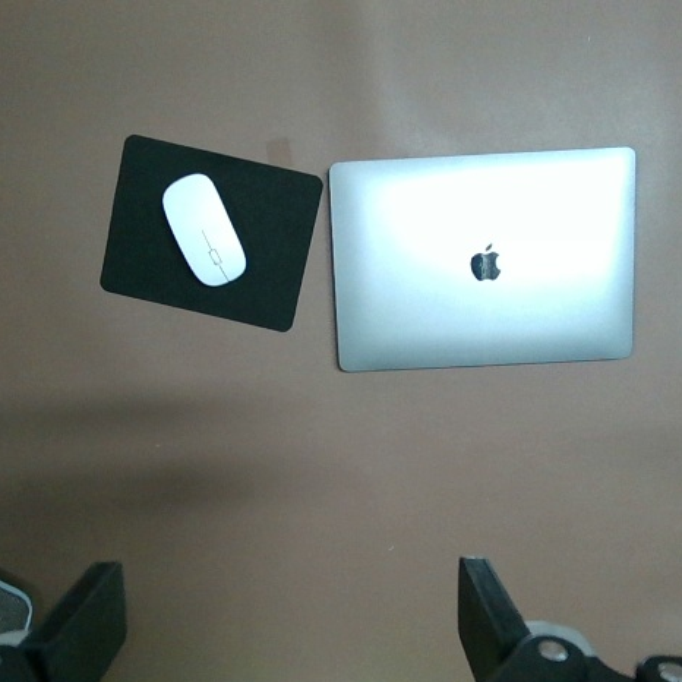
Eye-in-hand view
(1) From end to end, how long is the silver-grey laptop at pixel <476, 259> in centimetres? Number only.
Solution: 30.2
